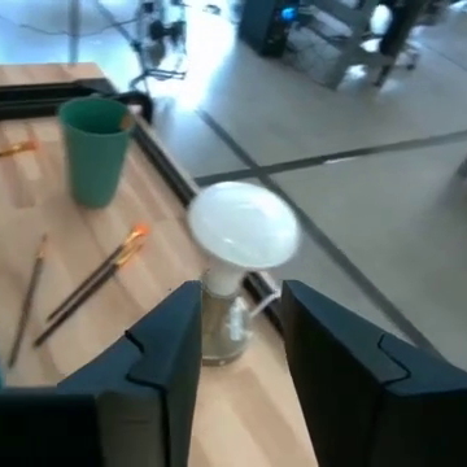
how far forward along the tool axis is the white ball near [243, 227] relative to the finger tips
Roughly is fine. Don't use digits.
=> nine inches
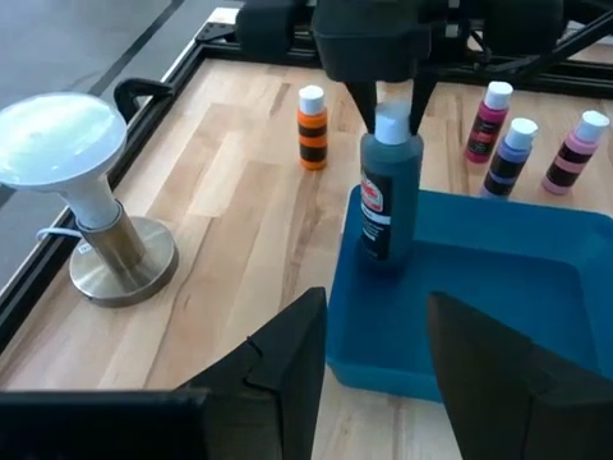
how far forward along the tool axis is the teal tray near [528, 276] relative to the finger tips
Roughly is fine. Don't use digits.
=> eleven inches
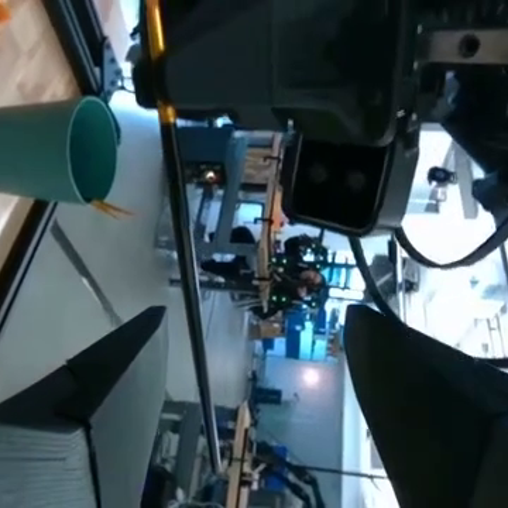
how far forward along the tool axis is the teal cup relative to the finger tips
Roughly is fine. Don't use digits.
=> nine inches
